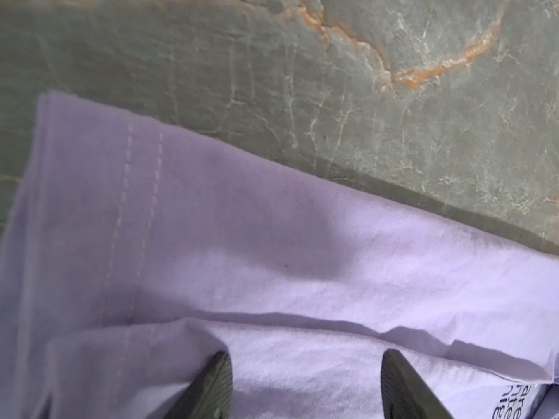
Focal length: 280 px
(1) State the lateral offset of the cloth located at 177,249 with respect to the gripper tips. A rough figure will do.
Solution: 37 millimetres to the left
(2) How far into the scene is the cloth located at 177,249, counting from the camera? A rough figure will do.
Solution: 81 millimetres
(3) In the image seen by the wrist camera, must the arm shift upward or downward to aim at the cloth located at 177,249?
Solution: up
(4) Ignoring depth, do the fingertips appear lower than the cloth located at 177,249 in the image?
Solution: yes
